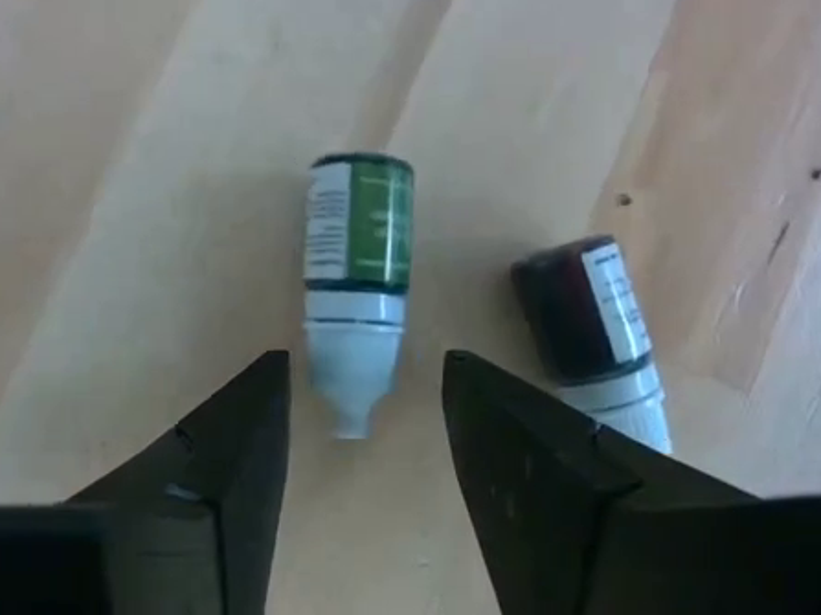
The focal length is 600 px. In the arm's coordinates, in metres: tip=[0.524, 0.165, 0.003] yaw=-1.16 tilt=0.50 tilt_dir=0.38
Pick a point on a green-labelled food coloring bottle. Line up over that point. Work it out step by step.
Green-labelled food coloring bottle: at (359, 248)
Spot straight below the gripper: (381, 384)
Error right in the image: about -0.004 m
Error up in the image: about 0.023 m
Image right, in the arm's axes = (cos(yaw), sin(yaw)) = (cos(-1.16), sin(-1.16)) = (0.399, -0.917)
Image up, in the arm's axes = (-sin(yaw), cos(yaw)) = (0.917, 0.399)
Move = error right * image right + error up * image up = -0.004 * (0.399, -0.917) + 0.023 * (0.917, 0.399) = (0.019, 0.013) m
Goal = tip + move = (0.524, 0.165) + (0.019, 0.013) = (0.543, 0.178) m
Distance to move = sqrt(0.019^2 + 0.013^2) = 0.023 m
Already lined up (within 0.02 m)? 0.023 >= 0.02, so no
